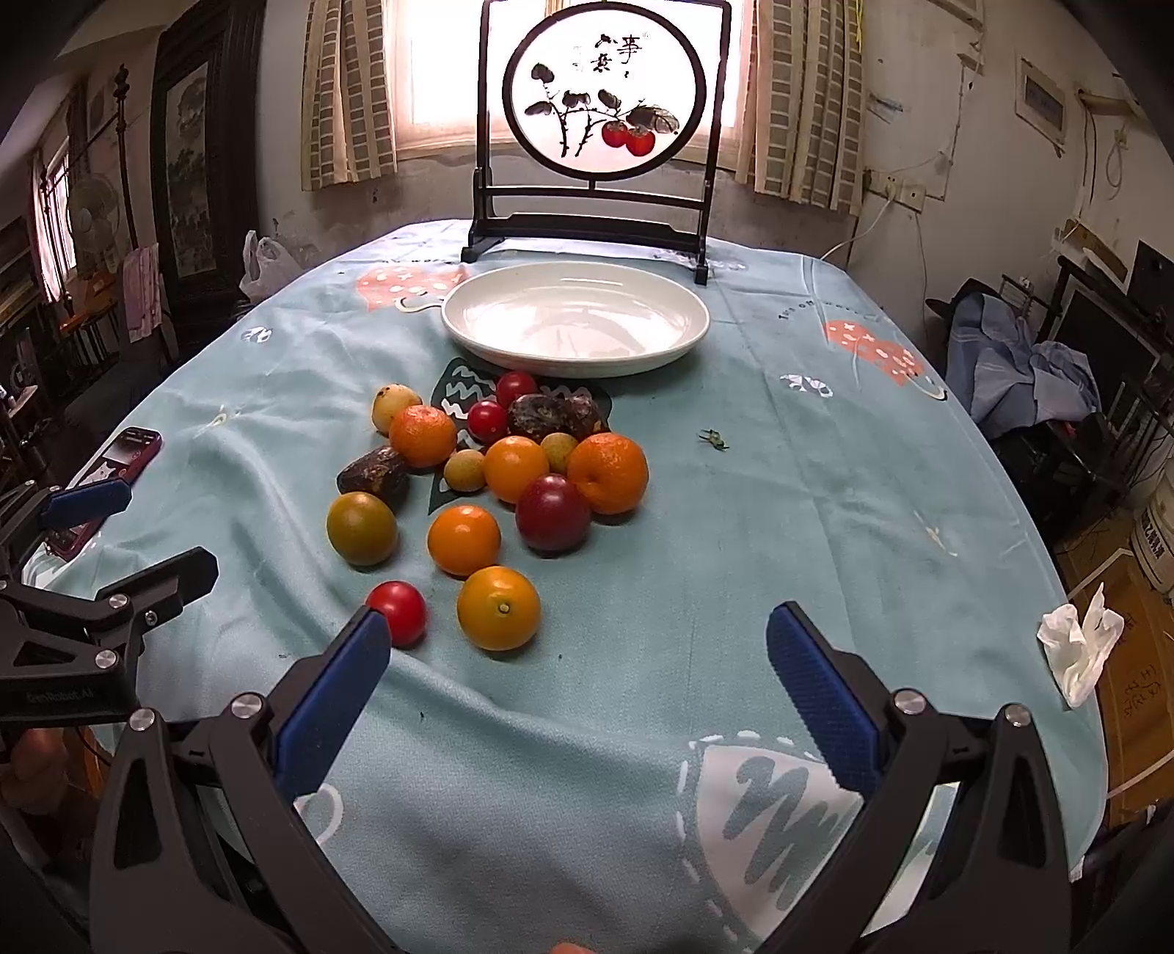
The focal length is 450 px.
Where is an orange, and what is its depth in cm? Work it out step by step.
Location: (605, 468)
Edges: (585, 438), (636, 504)
Size in pixels = sqrt((636 - 585)^2 + (504 - 438)^2) = 83 px
Physical size: about 4.5 cm
Distance = focal length * physical size / size in pixels = 450 * 4.5 / 83 = 24.4 cm
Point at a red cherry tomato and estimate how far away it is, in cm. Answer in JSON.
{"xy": [397, 601], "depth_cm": 18.6}
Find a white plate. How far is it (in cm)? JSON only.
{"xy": [560, 319], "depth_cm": 43.5}
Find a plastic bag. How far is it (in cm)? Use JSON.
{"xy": [271, 266], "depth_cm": 96.7}
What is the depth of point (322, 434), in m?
0.30
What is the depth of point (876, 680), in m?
0.07
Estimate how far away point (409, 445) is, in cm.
26.1
